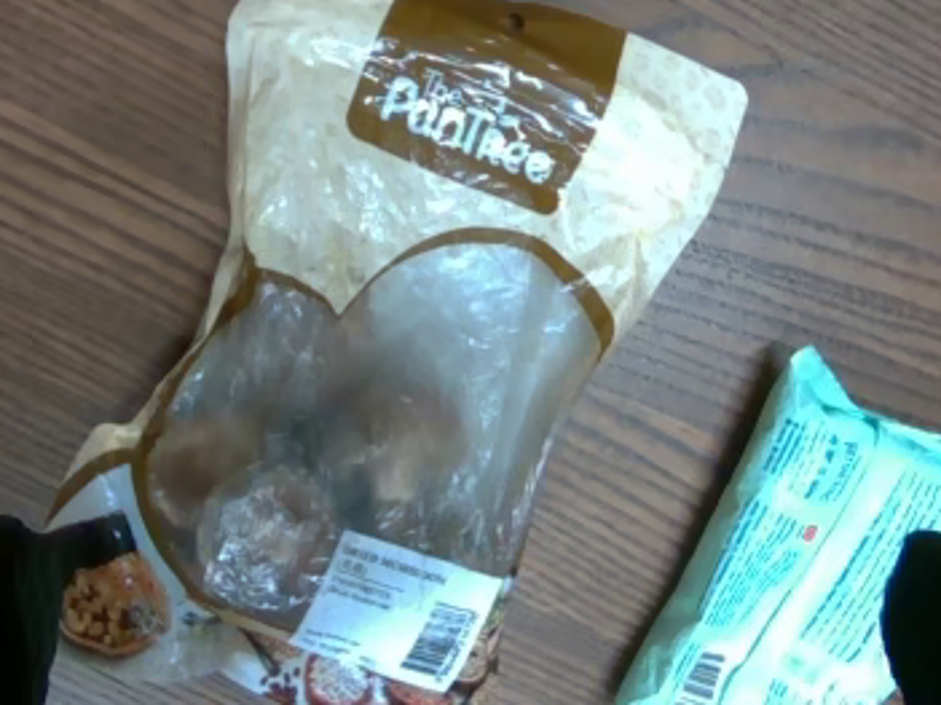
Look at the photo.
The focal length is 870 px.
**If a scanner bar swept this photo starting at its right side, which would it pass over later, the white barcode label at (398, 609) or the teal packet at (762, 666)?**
the white barcode label

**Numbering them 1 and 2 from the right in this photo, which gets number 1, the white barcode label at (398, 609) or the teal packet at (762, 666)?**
the teal packet

